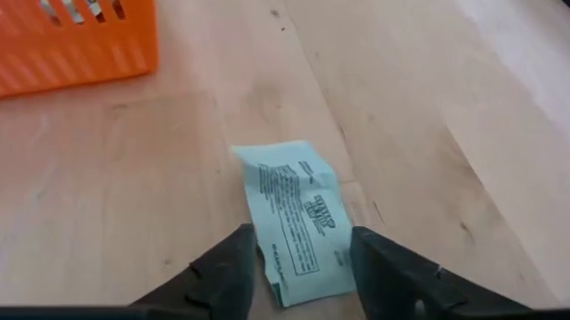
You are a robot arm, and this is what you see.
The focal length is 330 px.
Relative to the orange bin near (28,45), the paper near (302,225) is on the right in the image.
Toward the paper near (302,225), the orange bin near (28,45) must move in the image in this vertical direction: down.
